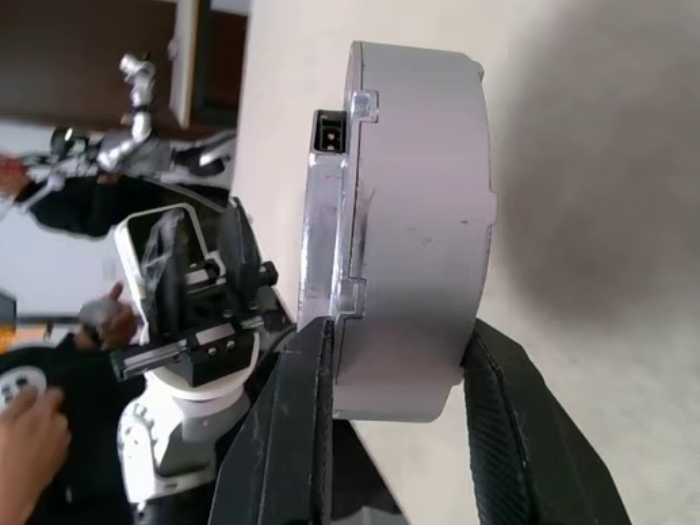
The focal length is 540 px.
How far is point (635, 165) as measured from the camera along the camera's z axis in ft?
0.463

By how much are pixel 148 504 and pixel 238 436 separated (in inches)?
12.02

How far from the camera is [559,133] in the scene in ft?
0.538

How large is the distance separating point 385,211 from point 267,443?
0.130 ft

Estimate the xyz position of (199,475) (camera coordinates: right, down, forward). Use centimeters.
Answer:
(-9.5, 13.5, 33.5)

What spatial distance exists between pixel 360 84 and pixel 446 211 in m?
0.029

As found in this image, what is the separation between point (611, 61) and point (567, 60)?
0.66 inches

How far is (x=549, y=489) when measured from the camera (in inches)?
2.56

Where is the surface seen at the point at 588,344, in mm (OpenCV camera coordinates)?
(68, 23, 156)

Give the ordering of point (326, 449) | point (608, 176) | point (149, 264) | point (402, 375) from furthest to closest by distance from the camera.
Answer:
point (149, 264), point (608, 176), point (402, 375), point (326, 449)

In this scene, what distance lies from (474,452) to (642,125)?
0.334 feet

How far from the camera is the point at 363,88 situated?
9.5 centimetres

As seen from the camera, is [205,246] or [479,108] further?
[205,246]

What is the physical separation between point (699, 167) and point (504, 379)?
0.086 metres

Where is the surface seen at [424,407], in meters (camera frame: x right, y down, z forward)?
(0.014, 0.028, 0.105)

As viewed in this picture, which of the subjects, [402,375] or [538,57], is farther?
[538,57]

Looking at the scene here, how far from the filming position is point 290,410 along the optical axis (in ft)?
0.238

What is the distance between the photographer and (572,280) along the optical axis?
161 millimetres

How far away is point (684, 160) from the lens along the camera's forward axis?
130 mm

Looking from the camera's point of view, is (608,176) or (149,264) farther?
(149,264)

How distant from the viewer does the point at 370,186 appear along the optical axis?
0.285 ft

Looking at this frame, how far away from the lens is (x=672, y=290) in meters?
0.133

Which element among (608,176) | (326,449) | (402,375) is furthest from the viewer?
(608,176)
